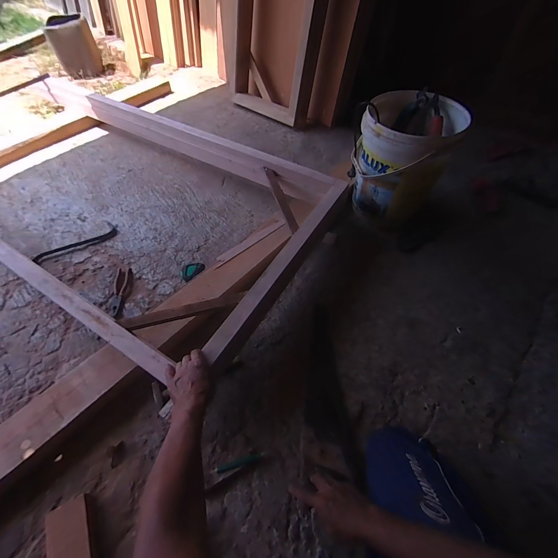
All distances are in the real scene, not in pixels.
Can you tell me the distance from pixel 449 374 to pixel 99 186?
4.919 ft

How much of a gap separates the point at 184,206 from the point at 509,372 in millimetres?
1230

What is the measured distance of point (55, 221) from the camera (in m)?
1.14

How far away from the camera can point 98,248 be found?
3.478 feet

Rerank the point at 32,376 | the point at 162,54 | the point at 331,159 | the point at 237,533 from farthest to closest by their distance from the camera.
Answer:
the point at 162,54 > the point at 331,159 > the point at 32,376 > the point at 237,533

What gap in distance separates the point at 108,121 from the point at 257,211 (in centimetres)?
97.6

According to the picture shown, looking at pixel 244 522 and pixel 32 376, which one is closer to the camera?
pixel 244 522

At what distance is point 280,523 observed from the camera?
0.61m

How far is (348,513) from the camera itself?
1.672 ft

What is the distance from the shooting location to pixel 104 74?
2168 millimetres

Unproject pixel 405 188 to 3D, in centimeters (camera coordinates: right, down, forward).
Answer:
(41.8, -29.8, 93.5)

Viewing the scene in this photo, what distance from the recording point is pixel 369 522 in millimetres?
482

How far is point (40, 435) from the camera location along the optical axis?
2.165 feet

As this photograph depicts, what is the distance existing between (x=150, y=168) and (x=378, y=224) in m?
1.06

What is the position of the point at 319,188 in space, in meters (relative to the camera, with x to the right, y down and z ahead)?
(0.140, -0.317, 0.995)

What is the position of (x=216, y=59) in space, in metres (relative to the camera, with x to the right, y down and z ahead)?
(-0.411, -1.449, 1.871)

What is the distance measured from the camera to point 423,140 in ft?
2.53

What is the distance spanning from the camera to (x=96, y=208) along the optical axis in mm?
1176

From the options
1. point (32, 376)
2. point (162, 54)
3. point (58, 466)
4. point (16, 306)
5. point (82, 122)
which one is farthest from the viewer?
point (162, 54)

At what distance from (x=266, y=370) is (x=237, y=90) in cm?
152.3

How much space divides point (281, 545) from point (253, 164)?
1113mm

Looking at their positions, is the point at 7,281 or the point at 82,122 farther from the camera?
the point at 82,122

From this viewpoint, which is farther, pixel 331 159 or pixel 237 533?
pixel 331 159
